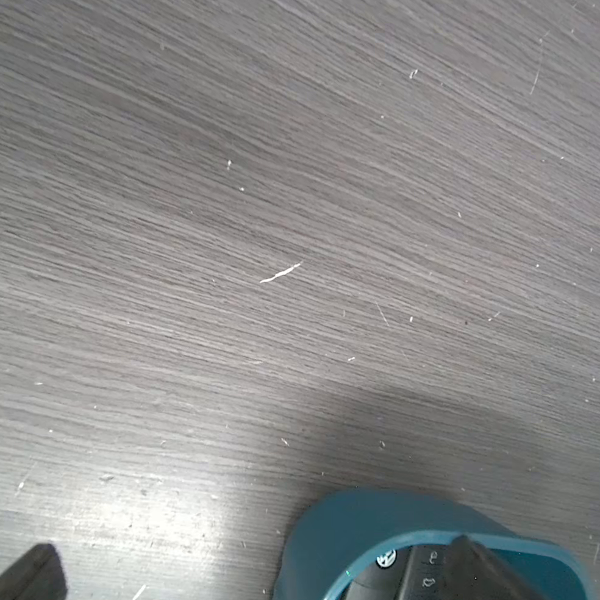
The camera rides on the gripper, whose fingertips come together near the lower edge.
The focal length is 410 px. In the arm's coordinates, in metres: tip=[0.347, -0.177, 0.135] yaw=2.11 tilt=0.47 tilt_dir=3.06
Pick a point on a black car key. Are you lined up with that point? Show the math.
Black car key: at (370, 595)
Going straight down, the gripper lands at: (182, 421)
Gap right in the picture ≈ 0.096 m
Gap up in the picture ≈ -0.091 m
Picture right, in the arm's axes = (cos(yaw), sin(yaw)) = (cos(2.11), sin(2.11)) = (-0.513, 0.858)
Picture up, in the arm's axes = (-sin(yaw), cos(yaw)) = (-0.858, -0.513)
Move = gap right × picture right + gap up × picture up = 0.096 × (-0.513, 0.858) + (-0.091) × (-0.858, -0.513) = (0.029, 0.129) m
Goal = tip + move = (0.347, -0.177) + (0.029, 0.129) = (0.376, -0.048) m
Length of the move = √(0.029² + 0.129²) = 0.132 m
Lined up (within 0.02 m)? 0.132 ≥ 0.02, so no
